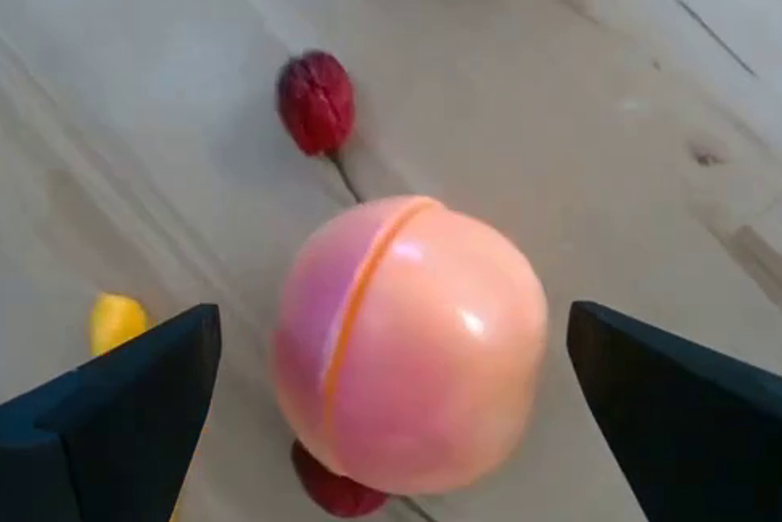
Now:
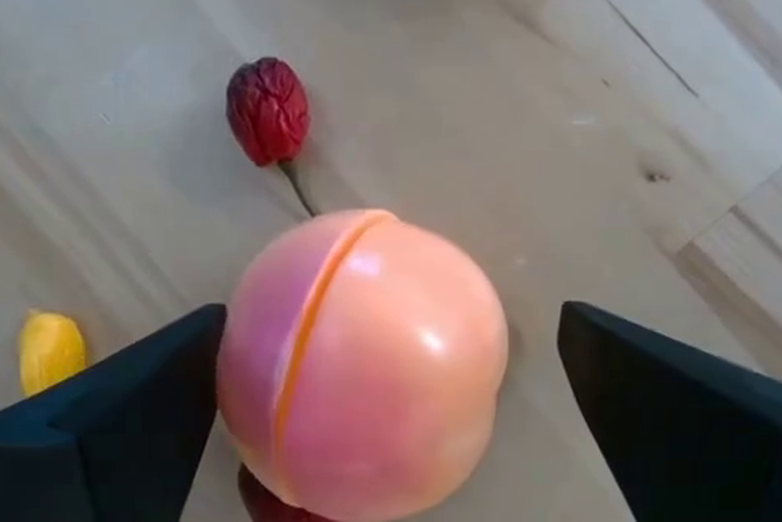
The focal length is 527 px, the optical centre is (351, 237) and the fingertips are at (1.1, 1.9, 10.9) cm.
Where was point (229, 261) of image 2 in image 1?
[280, 246]
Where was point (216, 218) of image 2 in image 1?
[267, 204]
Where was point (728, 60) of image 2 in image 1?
out of view
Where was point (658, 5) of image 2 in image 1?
out of view
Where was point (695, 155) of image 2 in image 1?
[753, 137]
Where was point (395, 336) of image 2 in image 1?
[438, 320]
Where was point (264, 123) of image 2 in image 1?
[313, 114]
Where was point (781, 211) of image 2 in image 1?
out of view
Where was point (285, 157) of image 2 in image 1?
[333, 146]
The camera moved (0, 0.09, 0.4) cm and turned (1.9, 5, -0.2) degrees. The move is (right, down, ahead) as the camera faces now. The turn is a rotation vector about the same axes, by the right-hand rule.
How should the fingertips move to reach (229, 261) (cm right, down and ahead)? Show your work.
Match in image 1: (280, 246)
Lens distortion: small
Without the rotation = (280, 246) rotated by (-1.9, -5, 0.2) degrees = (232, 263)
Shift in x = 232 - 229 = 3 px, too small to triangulate
Depth ≈ 11.8 cm
Right of the camera = (x - centre x) * depth / focal length = (229 - 351) * 11.8 / 527 = -2.7 cm
Down from the camera = (y - centre y) * depth / focal length = (261 - 237) * 11.8 / 527 = 0.5 cm
From the fingertips = (right, down, depth) - fingertips = (-2.7, 0.5, 11.8) - (1.1, 1.9, 10.9) = (-3.8, -1.4, 0.9) cm
Between the fingers? maybe
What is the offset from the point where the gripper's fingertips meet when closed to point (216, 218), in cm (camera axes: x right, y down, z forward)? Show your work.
Match in image 1: (267, 204)
Lens distortion: small
Without the rotation = (267, 204) rotated by (-1.9, -5, 0.2) degrees = (219, 221)
Shift in x = 219 - 216 = 3 px, too small to triangulate
Depth ≈ 11.9 cm
Right of the camera = (x - centre x) * depth / focal length = (216 - 351) * 11.9 / 527 = -3.0 cm
Down from the camera = (y - centre y) * depth / focal length = (218 - 237) * 11.9 / 527 = -0.4 cm
From the fingertips = (right, down, depth) - fingertips = (-3.0, -0.4, 11.9) - (1.1, 1.9, 10.9) = (-4.1, -2.3, 1.0) cm
Between the fingers? no
